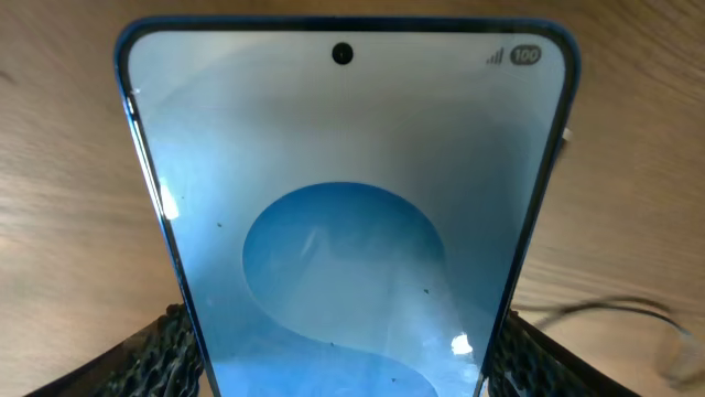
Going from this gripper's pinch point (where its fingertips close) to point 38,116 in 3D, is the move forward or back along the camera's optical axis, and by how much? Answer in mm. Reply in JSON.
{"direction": "forward", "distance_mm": 67}

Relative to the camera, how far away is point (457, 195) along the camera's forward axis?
0.068 metres

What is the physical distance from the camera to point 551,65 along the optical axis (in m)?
0.056

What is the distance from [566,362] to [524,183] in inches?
1.34

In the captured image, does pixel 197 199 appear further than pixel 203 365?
No

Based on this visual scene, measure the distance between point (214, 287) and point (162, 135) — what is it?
36 millimetres

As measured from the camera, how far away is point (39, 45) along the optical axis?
0.490 feet

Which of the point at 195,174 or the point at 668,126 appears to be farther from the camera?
the point at 668,126

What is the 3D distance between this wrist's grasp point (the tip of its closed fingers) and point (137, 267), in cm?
17.2

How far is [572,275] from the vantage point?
0.275 metres

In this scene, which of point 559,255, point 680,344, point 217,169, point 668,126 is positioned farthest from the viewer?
point 680,344

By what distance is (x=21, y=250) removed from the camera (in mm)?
194

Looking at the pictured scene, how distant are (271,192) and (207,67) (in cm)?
2.4

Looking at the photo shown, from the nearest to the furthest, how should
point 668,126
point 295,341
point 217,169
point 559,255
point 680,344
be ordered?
point 217,169 → point 295,341 → point 668,126 → point 559,255 → point 680,344

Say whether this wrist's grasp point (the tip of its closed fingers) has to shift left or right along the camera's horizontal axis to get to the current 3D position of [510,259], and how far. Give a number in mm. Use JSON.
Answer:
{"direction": "right", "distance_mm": 34}

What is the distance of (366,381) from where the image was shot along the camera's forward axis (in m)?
0.096

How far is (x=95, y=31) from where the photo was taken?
0.492 ft

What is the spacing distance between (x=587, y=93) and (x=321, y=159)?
0.200m

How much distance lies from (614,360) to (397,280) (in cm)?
39.4

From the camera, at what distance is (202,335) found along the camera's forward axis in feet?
0.290

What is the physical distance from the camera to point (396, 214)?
2.79 inches

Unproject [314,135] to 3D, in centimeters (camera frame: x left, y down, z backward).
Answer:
(0.7, -1.1, -6.3)

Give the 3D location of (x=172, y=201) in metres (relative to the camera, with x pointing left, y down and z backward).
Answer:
(0.036, 0.000, -0.070)

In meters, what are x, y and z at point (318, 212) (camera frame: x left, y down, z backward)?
(0.007, 0.003, -0.071)

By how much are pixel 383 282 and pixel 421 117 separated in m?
0.038

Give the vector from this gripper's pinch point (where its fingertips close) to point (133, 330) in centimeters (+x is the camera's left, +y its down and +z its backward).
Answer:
(14.4, 5.3, -13.9)

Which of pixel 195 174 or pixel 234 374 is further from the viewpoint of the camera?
pixel 234 374
